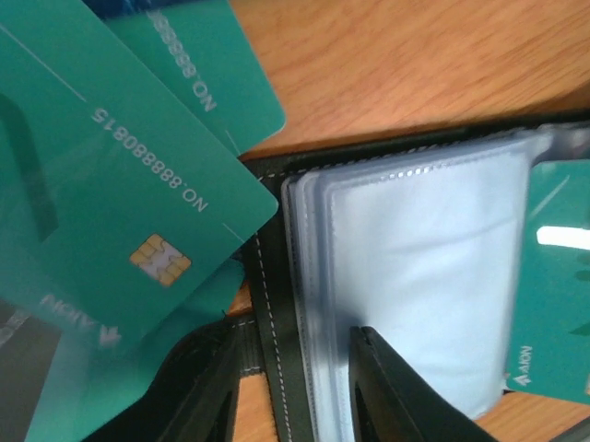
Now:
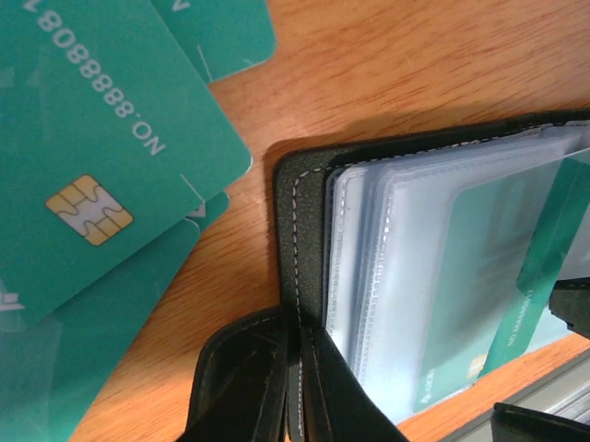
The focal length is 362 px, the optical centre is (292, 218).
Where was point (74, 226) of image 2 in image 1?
[150, 272]
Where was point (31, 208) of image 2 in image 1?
[120, 263]
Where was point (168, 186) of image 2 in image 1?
[214, 234]
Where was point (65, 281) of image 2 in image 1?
[148, 315]
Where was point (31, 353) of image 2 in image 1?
[129, 373]
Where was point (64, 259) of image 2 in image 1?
[145, 298]
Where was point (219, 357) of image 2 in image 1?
moved
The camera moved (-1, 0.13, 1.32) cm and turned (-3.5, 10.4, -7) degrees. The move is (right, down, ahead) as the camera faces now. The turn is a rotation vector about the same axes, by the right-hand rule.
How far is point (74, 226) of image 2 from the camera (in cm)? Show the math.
Match in image 1: (150, 272)
Lens distortion: small
With the camera's turn undone = (150, 272) rotated by (3.5, -10.4, 7) degrees = (64, 230)
Shift in x = 64 - 74 = -10 px
Pixels from centre = 64 - 292 = -228 px
Depth = (focal length * move right - pixels from centre * move ahead) / shift = (362 * (-1) - (-228) * 1.32) / (-10) = (-362 - (-300.96)) / (-10) = -61.04 / (-10) = 6.1 cm
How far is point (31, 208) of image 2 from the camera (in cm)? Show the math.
Match in image 1: (120, 263)
Lens distortion: small
With the camera's turn undone = (120, 263) rotated by (3.5, -10.4, 7) degrees = (28, 217)
Shift in y = 217 - 208 = 9 px, too small to triangulate
Depth: about 5.5 cm
